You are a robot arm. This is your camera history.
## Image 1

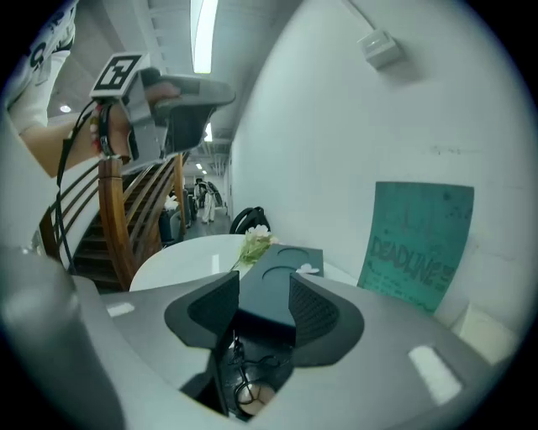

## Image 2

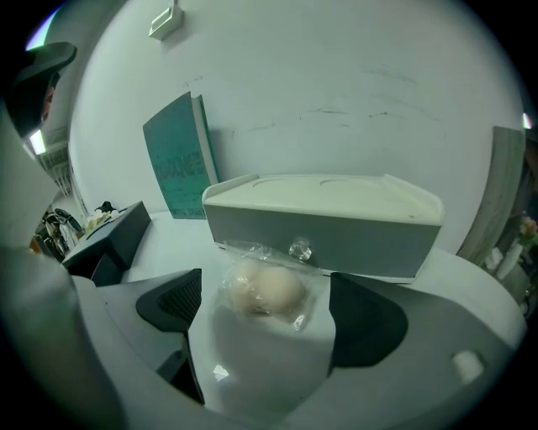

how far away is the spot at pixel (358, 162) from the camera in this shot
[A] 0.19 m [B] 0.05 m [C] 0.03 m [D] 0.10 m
A
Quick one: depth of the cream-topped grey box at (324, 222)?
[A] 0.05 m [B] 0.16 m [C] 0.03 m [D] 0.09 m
D
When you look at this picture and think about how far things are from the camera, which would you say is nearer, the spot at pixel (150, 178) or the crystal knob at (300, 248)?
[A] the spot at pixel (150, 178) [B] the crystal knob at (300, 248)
B
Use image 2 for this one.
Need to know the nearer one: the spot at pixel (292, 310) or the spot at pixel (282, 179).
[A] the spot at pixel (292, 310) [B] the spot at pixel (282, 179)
A
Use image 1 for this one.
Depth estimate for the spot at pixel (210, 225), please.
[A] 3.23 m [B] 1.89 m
A
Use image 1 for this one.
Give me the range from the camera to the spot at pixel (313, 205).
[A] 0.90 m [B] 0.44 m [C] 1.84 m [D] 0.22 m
B
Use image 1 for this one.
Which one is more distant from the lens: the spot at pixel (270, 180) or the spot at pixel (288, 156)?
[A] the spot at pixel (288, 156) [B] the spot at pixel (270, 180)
B
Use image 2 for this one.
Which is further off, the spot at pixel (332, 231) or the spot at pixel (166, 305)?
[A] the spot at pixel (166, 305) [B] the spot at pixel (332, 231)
B
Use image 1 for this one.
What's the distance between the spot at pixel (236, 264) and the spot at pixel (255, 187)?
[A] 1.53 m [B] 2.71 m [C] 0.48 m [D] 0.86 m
D
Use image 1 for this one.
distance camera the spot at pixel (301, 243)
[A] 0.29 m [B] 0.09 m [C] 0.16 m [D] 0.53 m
D
